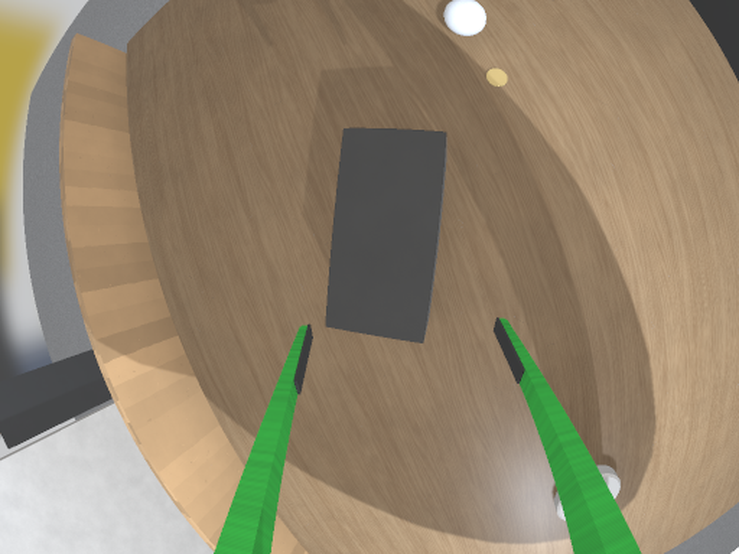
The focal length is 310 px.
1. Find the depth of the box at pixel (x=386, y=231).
About 8.5 in
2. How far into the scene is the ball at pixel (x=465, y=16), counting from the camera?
About 8.0 in
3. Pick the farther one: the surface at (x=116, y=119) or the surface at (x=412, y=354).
The surface at (x=116, y=119)
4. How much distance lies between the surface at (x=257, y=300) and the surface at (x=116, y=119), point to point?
About 17.2 in
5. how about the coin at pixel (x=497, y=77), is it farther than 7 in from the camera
Yes
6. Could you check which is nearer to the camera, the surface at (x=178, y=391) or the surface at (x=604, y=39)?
The surface at (x=604, y=39)
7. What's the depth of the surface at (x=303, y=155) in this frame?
About 11.6 in
